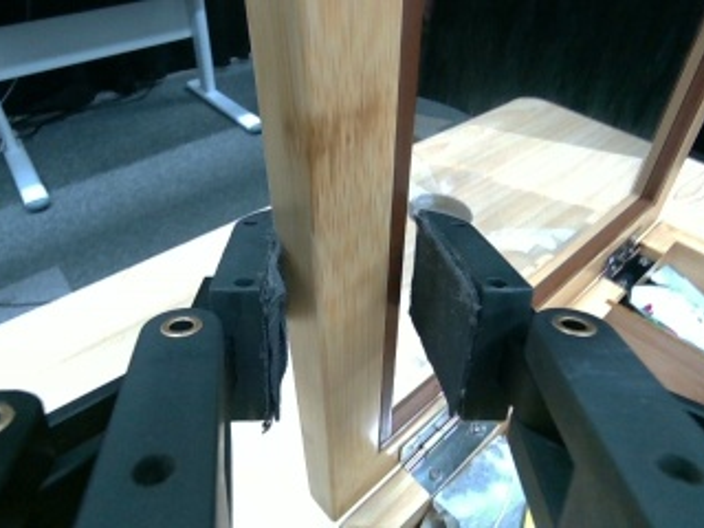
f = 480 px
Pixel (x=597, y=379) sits 0.065 m from the camera.
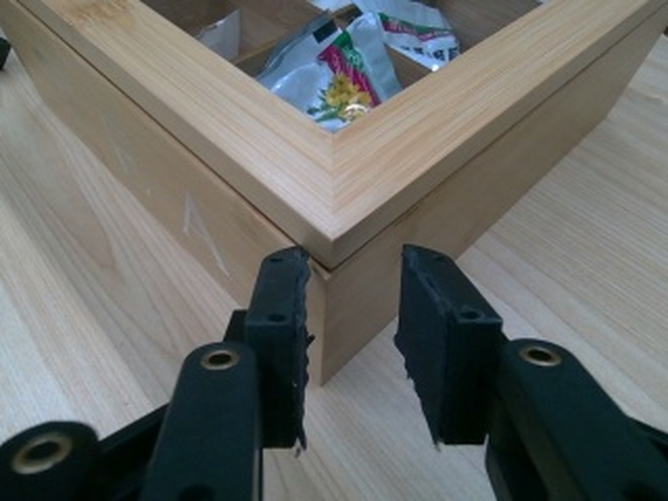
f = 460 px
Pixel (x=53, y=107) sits 0.239 m from the camera.
